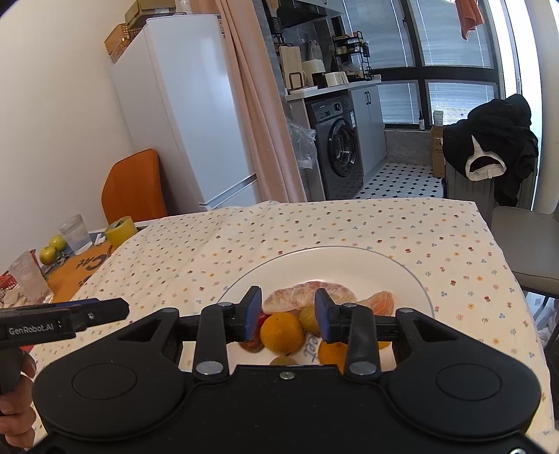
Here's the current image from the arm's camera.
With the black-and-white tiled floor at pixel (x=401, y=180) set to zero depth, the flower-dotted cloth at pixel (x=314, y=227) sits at -172.5 cm.
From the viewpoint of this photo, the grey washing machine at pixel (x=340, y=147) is 178.5 cm away.
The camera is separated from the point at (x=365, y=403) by 4.4 cm.
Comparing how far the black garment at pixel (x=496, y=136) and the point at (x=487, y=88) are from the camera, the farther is the point at (x=487, y=88).
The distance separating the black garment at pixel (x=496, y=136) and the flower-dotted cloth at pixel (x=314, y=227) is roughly 86.2 cm.
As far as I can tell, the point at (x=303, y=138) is 142.2 cm from the camera.
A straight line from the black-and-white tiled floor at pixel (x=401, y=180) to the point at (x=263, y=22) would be 170.7 cm long.
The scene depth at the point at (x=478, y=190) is 85.3 cm.
